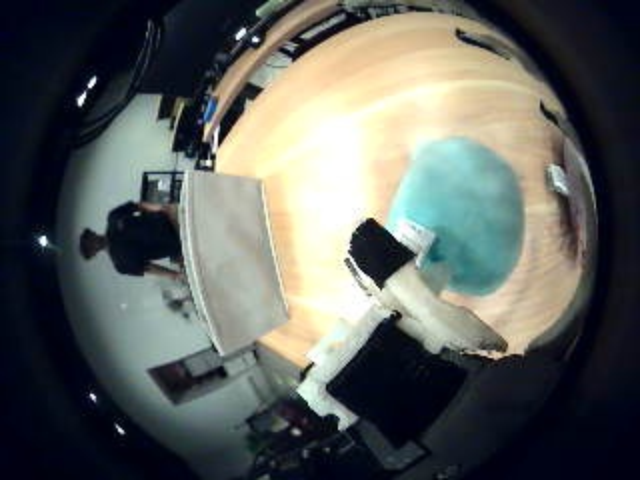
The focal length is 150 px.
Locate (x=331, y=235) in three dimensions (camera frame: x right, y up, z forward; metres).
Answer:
(0.019, 0.002, 0.219)

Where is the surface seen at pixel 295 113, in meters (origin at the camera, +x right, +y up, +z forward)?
(-0.045, 0.237, 0.237)

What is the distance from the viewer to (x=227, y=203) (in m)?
0.241

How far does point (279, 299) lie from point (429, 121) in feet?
1.224

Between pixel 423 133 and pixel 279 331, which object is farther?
pixel 279 331

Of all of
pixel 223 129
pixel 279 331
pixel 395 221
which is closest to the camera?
pixel 395 221

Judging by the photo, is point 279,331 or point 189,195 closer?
point 189,195

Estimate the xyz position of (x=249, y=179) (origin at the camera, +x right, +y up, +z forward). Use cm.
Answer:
(-14.3, 11.8, 28.4)

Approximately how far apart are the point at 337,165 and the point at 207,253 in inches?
9.31

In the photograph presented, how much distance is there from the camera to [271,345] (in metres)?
0.389

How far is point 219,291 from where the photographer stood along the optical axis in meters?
0.204

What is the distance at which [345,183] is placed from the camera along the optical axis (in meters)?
0.196

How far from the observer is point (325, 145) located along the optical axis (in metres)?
0.207

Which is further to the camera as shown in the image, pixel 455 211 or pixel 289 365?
pixel 289 365

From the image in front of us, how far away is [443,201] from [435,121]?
4.85 inches

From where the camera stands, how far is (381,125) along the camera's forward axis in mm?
154

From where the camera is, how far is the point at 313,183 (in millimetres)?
229

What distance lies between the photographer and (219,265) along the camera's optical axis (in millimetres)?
213

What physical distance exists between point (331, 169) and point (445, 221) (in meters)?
0.167

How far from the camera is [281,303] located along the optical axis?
291mm

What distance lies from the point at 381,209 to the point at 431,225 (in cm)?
8.9

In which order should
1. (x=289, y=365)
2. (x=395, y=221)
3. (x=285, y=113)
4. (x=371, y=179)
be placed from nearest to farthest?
(x=395, y=221) < (x=371, y=179) < (x=285, y=113) < (x=289, y=365)

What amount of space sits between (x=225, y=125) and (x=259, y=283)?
2.398 metres
